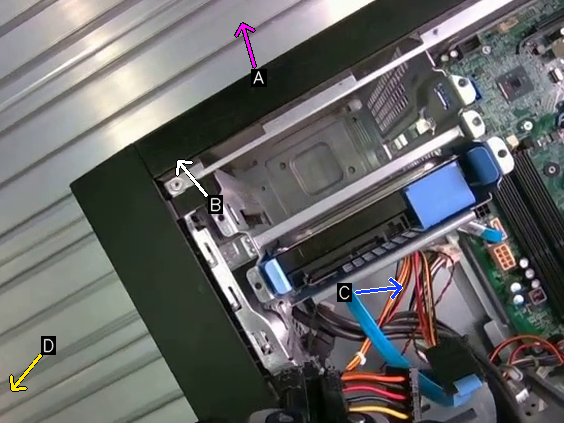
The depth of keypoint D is 367 mm.
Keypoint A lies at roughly 355 mm from the camera.
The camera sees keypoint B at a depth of 179 mm.
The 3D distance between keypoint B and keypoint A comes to 225 mm.
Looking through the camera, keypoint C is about 290 mm away.
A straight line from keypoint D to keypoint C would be 362 mm long.
